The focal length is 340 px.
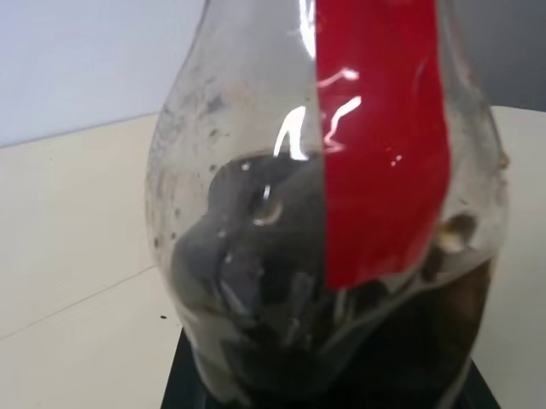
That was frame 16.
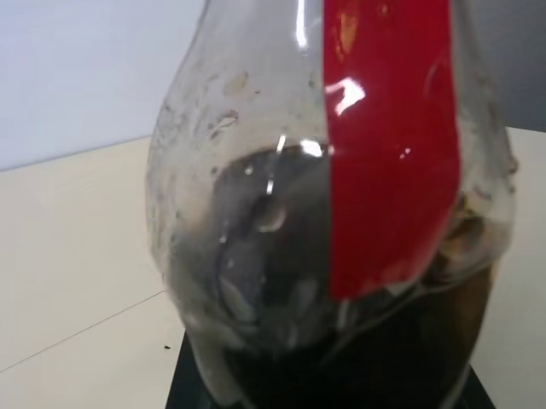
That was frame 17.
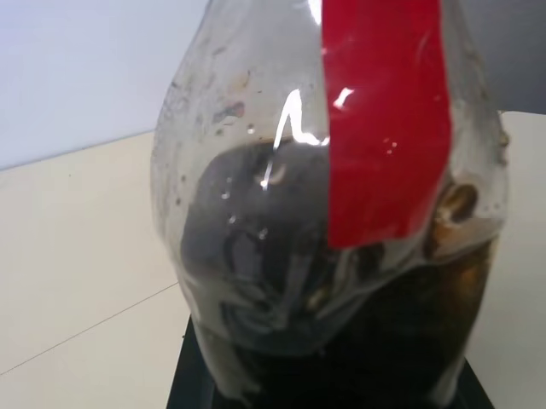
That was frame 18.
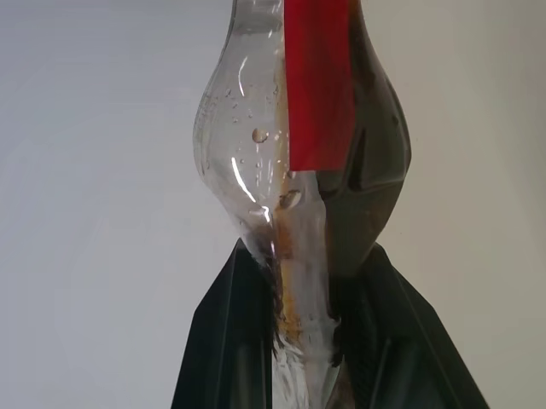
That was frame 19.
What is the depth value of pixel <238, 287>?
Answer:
approx. 6.8 cm
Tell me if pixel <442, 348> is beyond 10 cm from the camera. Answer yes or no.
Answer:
no
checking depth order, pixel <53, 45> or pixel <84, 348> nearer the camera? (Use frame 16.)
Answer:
pixel <84, 348>
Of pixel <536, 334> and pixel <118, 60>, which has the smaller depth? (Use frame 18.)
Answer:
pixel <536, 334>
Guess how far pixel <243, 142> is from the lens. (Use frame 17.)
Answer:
approx. 16.9 cm
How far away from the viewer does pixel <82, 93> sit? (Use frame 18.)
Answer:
approx. 51.0 cm
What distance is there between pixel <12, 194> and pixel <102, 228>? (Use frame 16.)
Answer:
approx. 14.5 cm
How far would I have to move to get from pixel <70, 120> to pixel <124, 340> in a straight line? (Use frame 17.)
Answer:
approx. 43.3 cm
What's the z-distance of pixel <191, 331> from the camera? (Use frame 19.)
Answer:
approx. 6.3 cm
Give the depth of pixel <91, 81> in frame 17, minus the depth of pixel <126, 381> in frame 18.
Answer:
32.6 cm
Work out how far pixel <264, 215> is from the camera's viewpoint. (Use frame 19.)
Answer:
approx. 6.5 cm
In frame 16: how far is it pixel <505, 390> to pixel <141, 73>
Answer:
approx. 60.1 cm
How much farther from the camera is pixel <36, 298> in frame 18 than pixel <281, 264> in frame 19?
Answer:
17.5 cm
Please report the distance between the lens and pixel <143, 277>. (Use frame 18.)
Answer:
approx. 25.4 cm
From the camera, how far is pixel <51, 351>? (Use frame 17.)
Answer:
approx. 19.8 cm
